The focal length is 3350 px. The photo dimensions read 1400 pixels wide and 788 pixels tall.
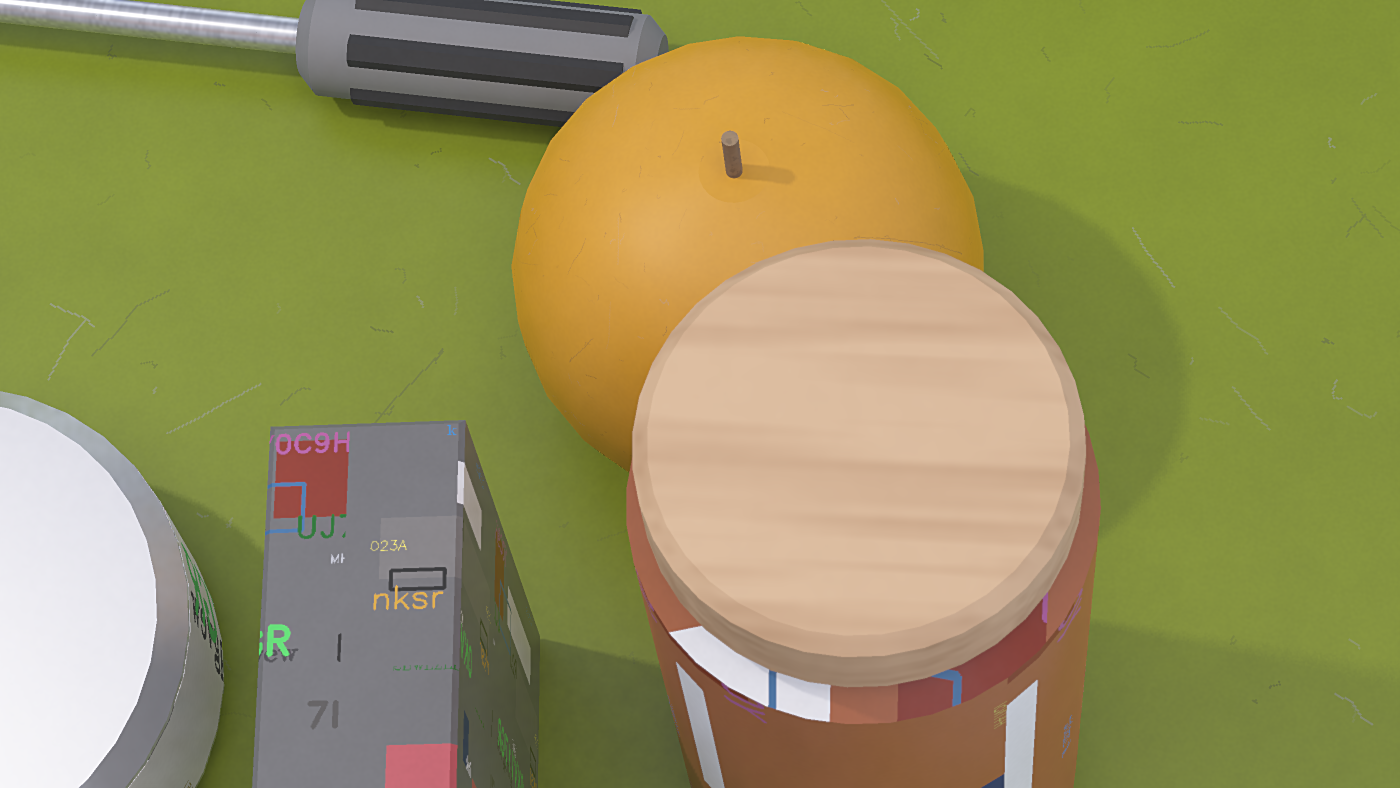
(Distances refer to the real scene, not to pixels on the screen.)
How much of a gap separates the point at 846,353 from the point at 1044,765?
0.274 ft

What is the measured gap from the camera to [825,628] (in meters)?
0.397

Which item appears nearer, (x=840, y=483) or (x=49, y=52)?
(x=840, y=483)

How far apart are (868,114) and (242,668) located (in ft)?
0.449

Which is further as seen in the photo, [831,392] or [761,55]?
[761,55]

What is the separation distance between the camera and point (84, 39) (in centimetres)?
59.2

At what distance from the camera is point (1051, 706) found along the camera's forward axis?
444 mm

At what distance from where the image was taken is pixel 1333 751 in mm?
523

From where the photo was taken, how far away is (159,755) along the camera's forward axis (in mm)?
509

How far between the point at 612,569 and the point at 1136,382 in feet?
0.300

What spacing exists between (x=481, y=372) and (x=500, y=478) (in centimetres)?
2.0

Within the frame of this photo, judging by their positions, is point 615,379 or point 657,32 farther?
point 657,32

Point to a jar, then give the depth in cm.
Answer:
[866, 527], 40.2 cm

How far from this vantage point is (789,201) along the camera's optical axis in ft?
1.620

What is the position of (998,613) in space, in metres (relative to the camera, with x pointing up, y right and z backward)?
(-0.026, 0.036, -0.399)

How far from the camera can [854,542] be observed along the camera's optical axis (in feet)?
1.316

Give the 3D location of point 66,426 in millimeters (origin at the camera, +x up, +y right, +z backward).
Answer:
(-5, -99, -525)

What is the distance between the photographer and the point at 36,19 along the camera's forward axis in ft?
1.906
